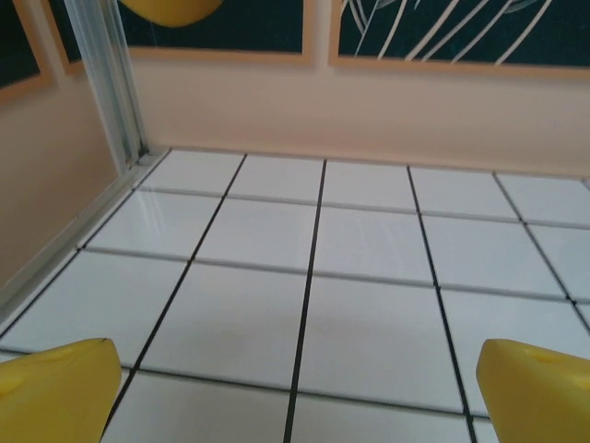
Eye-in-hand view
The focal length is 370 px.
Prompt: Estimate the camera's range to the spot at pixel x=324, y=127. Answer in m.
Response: 0.464 metres, roughly.

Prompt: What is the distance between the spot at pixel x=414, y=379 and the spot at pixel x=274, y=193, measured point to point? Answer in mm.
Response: Straight line: 231 millimetres.

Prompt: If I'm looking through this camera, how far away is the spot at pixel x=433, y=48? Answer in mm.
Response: Maybe 400 millimetres.

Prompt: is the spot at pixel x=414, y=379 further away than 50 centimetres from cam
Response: No

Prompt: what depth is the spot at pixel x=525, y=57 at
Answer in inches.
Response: That's 15.5 inches.

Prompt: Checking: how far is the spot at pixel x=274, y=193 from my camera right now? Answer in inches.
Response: It's roughly 15.3 inches from the lens.

